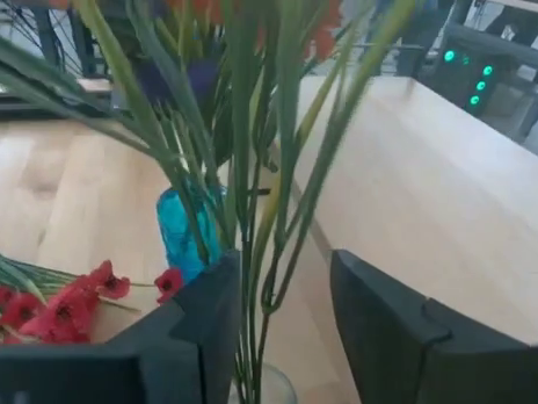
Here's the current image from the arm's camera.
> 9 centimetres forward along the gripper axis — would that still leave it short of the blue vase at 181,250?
Yes
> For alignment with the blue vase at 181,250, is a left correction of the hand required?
Yes
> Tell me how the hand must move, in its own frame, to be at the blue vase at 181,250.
Left by 7.1 centimetres, then down by 9.2 centimetres, then forward by 19.1 centimetres
